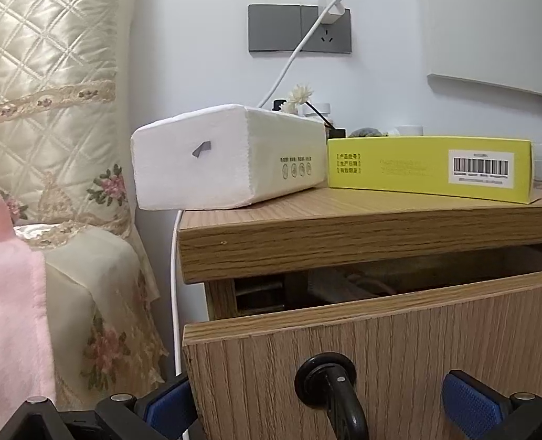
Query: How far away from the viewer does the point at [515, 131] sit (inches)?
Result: Measured from the camera, the point at [515, 131] is 27.3 in away.
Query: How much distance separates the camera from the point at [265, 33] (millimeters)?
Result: The depth of the point at [265, 33] is 593 mm.
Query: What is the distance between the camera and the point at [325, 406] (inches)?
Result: The depth of the point at [325, 406] is 4.6 in.
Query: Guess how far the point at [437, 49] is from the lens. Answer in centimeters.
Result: In this image, the depth of the point at [437, 49] is roughly 62.6 cm.
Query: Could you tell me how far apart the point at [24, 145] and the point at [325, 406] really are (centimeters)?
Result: Going straight from the point at [24, 145] to the point at [325, 406] covers 48.8 cm.
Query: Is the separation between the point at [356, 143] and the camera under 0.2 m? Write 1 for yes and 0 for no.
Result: 0
